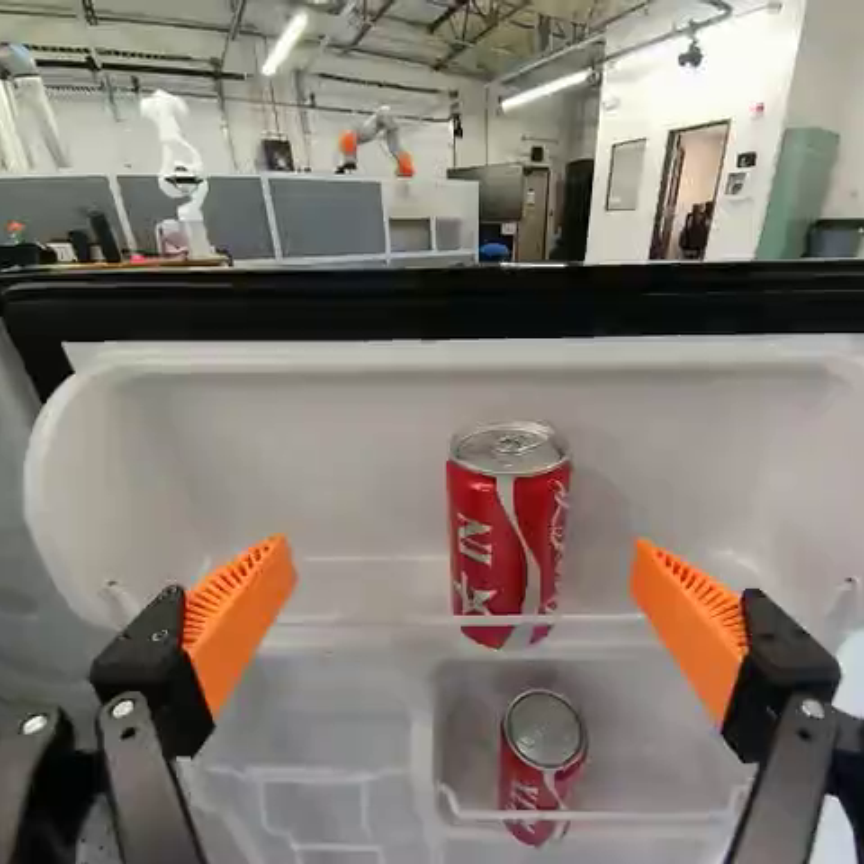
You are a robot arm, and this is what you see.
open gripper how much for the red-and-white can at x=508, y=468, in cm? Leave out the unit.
5
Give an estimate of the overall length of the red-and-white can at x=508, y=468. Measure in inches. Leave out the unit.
4
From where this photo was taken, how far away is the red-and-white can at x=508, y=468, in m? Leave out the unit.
0.17
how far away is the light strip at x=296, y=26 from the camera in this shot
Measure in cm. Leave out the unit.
480
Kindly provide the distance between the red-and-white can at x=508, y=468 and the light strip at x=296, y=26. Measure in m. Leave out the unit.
7.03
